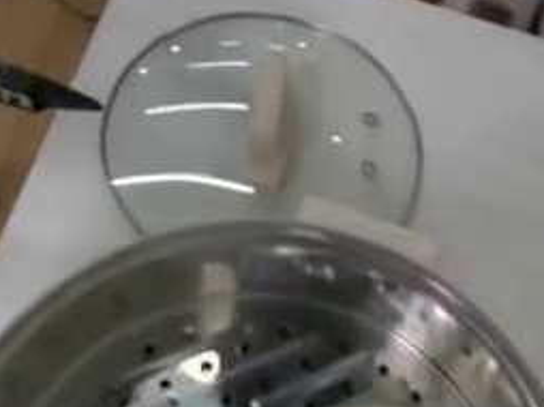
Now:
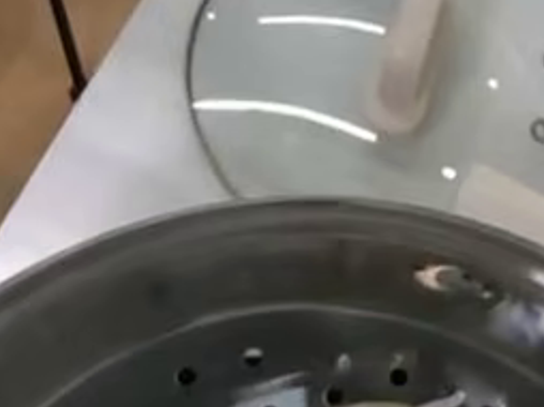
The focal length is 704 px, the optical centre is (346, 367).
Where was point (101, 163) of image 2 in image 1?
[47, 233]
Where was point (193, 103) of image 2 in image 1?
[112, 181]
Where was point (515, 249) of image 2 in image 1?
[331, 237]
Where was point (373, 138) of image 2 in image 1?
[252, 191]
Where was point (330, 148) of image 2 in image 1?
[219, 201]
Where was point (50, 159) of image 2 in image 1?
[6, 235]
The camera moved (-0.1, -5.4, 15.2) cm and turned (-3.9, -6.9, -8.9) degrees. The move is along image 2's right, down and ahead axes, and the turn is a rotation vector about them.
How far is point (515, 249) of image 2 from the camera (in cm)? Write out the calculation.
Same point in image 1: (331, 237)
Lens distortion: small
Corrected for the turn = (331, 237) rotated by (3.9, 6.9, 8.9) degrees = (441, 192)
Disparity in x = 441 - 515 = -74 px
Pixels from centre = 441 - 346 = 95 px
Depth = (focal length * move right - pixels from centre * move ahead) / disparity = (704 * (-0.1) - 95 * 15.2) / (-74) = (-70.4 - 1444) / (-74) = -1514.4 / (-74) = 20.5 cm
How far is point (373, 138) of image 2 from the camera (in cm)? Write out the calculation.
Same point in image 1: (252, 191)
Lens distortion: small
Corrected for the turn = (252, 191) rotated by (3.9, 6.9, 8.9) degrees = (368, 134)
Disparity in x = 368 - 373 = -5 px, too small to triangulate
Depth: about 44.5 cm
